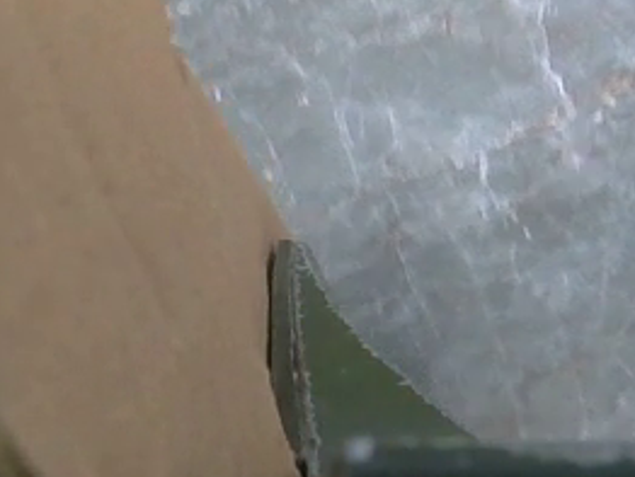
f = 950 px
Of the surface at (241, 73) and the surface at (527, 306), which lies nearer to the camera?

The closer one is the surface at (527, 306).

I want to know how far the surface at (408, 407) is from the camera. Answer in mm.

Around 87 millimeters.

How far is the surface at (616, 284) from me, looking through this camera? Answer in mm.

It's roughly 274 millimeters from the lens.

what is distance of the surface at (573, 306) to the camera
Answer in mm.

The surface at (573, 306) sits about 274 millimeters away.

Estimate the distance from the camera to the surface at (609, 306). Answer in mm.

The camera is 272 millimeters from the surface at (609, 306).

